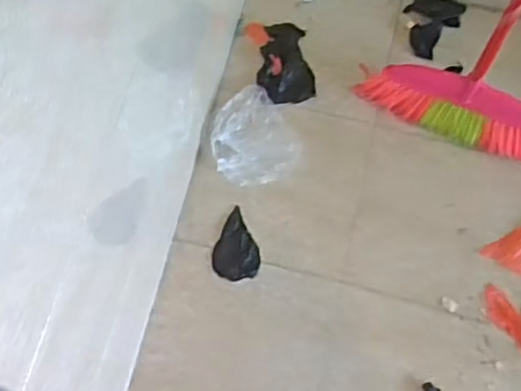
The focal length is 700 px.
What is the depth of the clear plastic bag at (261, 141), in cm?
131.7
